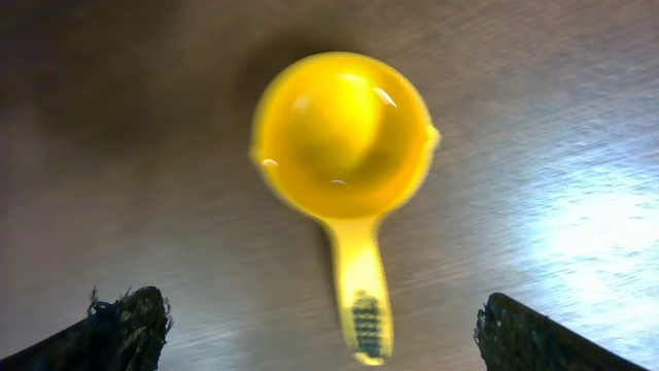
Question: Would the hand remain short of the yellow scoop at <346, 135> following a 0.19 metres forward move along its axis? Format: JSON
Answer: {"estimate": false}

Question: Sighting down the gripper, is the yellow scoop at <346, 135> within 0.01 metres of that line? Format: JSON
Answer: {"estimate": false}

